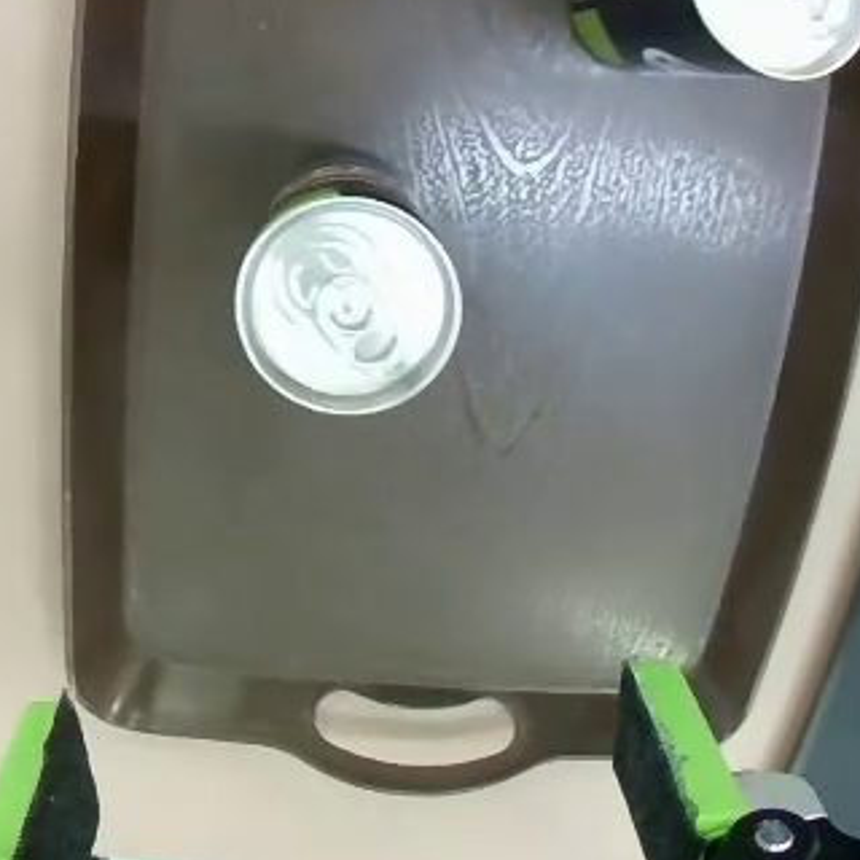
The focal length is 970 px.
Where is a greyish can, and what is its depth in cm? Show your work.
Location: (345, 302)
Endpoints: (235, 303), (460, 303)
Size in the image = 460 - 235 = 225 px
True size ~ 5.3 cm
Distance = focal length * true size / size in the image = 970 * 5.3 / 225 = 22.8 cm
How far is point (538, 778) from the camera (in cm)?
42.1
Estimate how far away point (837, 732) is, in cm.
41.4
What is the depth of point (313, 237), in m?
0.220
